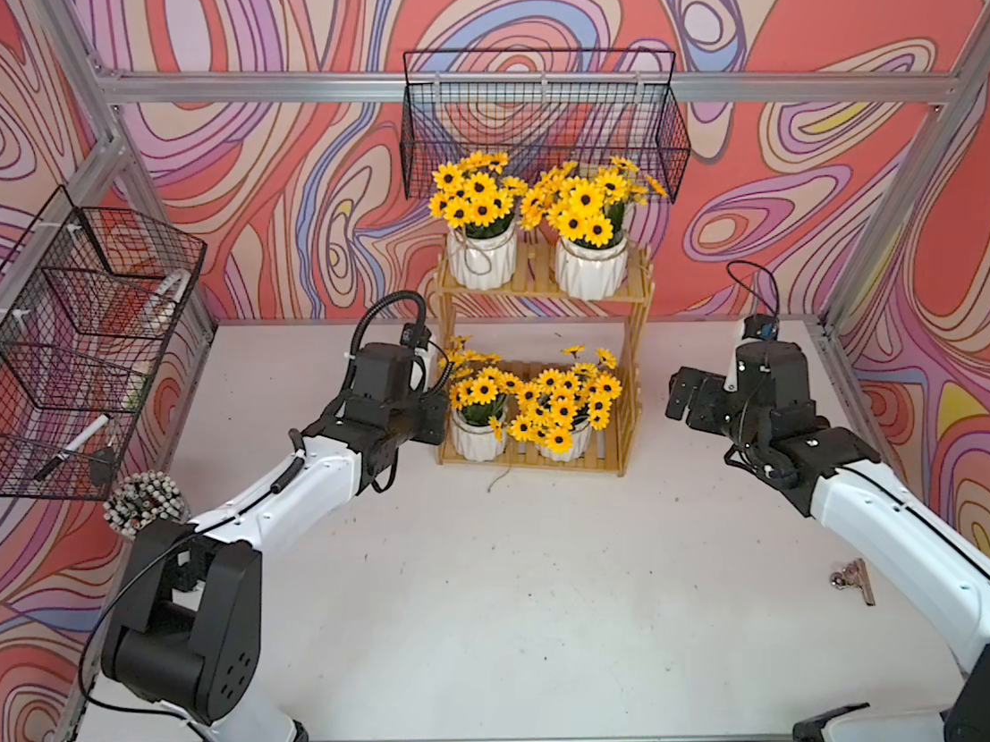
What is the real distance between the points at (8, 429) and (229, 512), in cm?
38.4
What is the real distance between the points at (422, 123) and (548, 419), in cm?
48.3
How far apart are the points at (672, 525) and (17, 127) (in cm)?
100.6
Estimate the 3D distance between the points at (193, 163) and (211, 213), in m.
0.092
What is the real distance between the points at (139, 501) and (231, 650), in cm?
40.1
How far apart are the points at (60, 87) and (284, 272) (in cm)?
41.8
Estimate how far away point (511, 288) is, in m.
0.890
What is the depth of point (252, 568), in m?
0.459
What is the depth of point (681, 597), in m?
0.897
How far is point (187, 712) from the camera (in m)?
0.456
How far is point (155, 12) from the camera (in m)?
0.853
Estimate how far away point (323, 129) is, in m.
0.983
